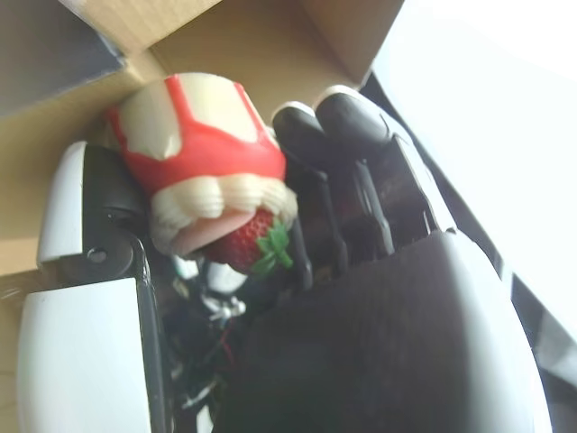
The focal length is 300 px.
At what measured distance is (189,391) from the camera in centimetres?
53.1

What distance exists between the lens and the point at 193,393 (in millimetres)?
538

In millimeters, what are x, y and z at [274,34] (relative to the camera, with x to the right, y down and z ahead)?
(-31, -177, 269)

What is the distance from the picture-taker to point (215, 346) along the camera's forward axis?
0.502 metres

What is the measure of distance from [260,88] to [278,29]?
6.1 centimetres

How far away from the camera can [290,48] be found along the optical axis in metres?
0.269

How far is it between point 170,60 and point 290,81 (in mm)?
106

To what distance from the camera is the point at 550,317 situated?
0.443 m

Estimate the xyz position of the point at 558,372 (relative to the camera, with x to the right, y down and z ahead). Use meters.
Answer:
(0.397, 0.226, 0.461)

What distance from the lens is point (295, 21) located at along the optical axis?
0.272m

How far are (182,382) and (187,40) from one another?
52.0 centimetres

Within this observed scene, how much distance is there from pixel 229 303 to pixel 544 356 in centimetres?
51.2

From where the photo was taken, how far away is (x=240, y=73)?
26.1cm

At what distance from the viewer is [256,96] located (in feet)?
0.853

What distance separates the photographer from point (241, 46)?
264mm

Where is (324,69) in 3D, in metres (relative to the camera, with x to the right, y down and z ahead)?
(0.014, -0.146, 0.270)
